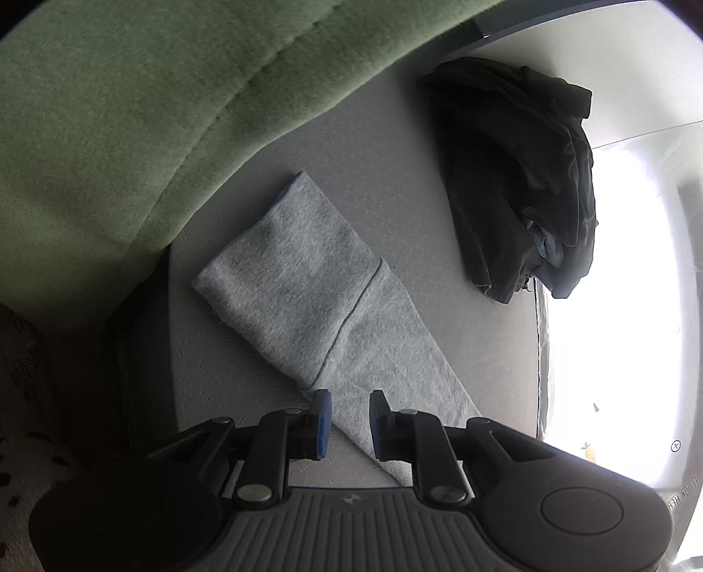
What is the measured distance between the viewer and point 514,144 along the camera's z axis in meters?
0.289

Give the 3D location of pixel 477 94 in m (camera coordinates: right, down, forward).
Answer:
(0.142, -0.254, 0.282)

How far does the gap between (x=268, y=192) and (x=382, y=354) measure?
0.424 ft

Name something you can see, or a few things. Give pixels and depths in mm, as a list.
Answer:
- green blanket [154, 110]: 52 mm

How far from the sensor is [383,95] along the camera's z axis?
0.266 metres

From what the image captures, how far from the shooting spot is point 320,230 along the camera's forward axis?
18.7cm

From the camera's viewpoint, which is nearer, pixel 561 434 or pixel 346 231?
pixel 346 231

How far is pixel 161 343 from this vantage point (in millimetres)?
138

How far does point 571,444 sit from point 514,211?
646 millimetres

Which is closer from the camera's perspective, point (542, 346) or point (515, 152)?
point (515, 152)

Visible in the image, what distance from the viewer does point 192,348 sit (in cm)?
13.8

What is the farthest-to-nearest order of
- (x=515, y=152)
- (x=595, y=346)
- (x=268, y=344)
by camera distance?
(x=595, y=346), (x=515, y=152), (x=268, y=344)

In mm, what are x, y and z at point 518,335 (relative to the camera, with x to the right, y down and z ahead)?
(301, 24, 534)

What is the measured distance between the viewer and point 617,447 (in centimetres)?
55.4

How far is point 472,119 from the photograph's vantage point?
0.290 m

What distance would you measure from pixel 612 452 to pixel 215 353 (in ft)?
2.845

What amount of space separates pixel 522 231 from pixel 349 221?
252mm

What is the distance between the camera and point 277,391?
0.172 m
